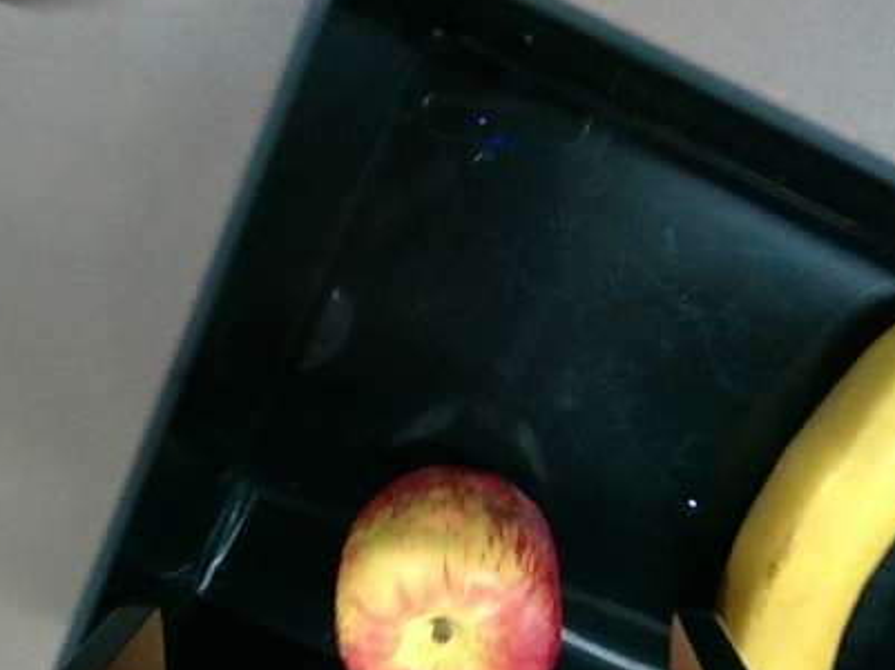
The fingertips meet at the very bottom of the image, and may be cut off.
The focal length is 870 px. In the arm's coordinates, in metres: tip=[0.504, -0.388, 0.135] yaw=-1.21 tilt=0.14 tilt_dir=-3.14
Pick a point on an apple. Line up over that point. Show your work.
Apple: pixel (447, 584)
Where the gripper would land: (461, 421)
Error right in the image ≈ -0.001 m
Error up in the image ≈ -0.026 m
Image right, in the arm's axes = (cos(yaw), sin(yaw)) = (cos(-1.21), sin(-1.21)) = (0.353, -0.936)
Image up, in the arm's axes = (-sin(yaw), cos(yaw)) = (0.936, 0.353)
Move = error right · image right + error up · image up = -0.001 · (0.353, -0.936) + (-0.026) · (0.936, 0.353) = (-0.025, -0.008) m
Goal = tip + move = (0.504, -0.388) + (-0.025, -0.008) = (0.479, -0.396) m
Length of the move = √((-0.025)² + (-0.008)²) = 0.026 m
Lined up to begin with (within 0.02 m)? 0.026 ≥ 0.02, so no
